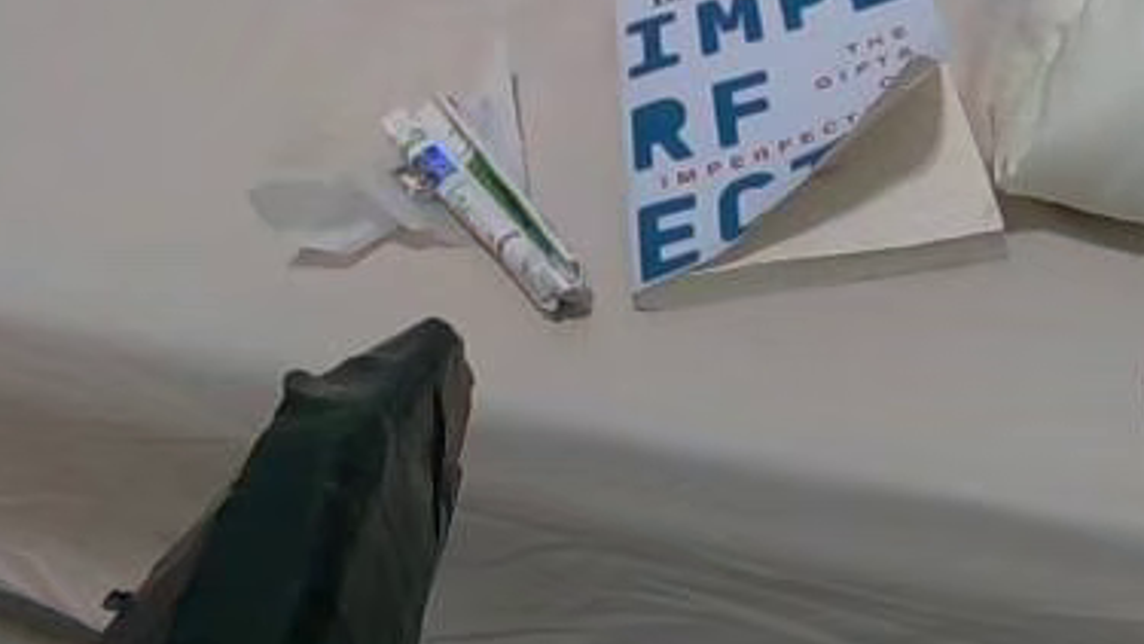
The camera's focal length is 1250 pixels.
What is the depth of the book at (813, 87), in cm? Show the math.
Actual size: about 13.2 cm
Edge pixels: (624, 118), (943, 66)
Size in pixels = sqrt((943 - 624)^2 + (118 - 66)^2) = 323 px
Distance from the camera = focal length * actual size / size in pixels = 1250 * 13.2 / 323 = 51.1 cm
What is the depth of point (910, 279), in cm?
45.9
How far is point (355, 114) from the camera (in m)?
0.560
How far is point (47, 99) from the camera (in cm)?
59.6
